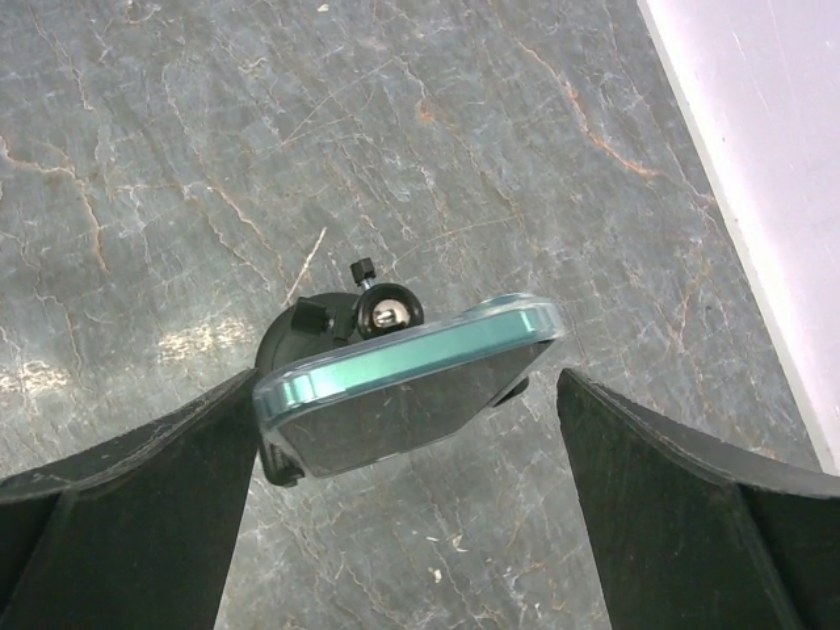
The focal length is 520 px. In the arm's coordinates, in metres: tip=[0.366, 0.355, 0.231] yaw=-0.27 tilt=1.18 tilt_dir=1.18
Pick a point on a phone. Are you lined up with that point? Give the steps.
Phone: pixel (453, 370)
Going straight down, the gripper lands at: (411, 387)
Error right in the picture ≈ 0.002 m
Error up in the picture ≈ 0.000 m
Picture right, in the arm's axes = (cos(yaw), sin(yaw)) = (cos(-0.27), sin(-0.27)) = (0.964, -0.267)
Picture up, in the arm's axes = (-sin(yaw), cos(yaw)) = (0.267, 0.964)
Move = error right × picture right + error up × picture up = 0.002 × (0.964, -0.267) + 0.000 × (0.267, 0.964) = (0.002, -0.001) m
New position = tip + move = (0.366, 0.355) + (0.002, -0.001) = (0.368, 0.354) m
Distance to move = √(0.002² + (-0.001)²) = 0.002 m
Lined up (within 0.02 m)? 0.002 < 0.02, so yes
